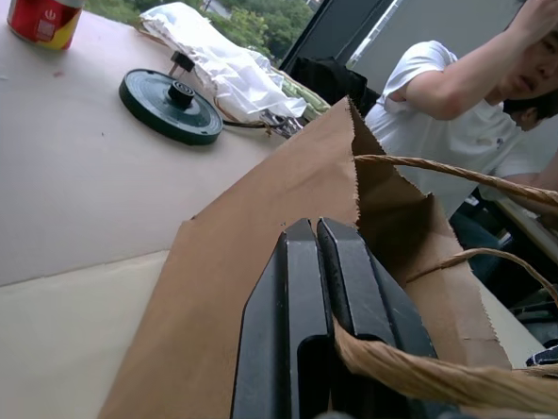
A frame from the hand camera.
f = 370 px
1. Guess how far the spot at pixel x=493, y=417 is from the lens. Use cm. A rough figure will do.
6
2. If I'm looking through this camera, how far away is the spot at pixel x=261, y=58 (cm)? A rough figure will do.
55
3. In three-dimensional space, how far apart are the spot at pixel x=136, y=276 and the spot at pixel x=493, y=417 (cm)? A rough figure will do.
21
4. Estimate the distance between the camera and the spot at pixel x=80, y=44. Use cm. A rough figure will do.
41
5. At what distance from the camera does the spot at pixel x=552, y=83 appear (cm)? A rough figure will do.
81
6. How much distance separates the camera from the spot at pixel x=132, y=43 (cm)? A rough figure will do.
50
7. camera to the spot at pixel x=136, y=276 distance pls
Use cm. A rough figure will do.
23
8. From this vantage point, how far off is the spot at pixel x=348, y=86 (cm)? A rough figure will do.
91
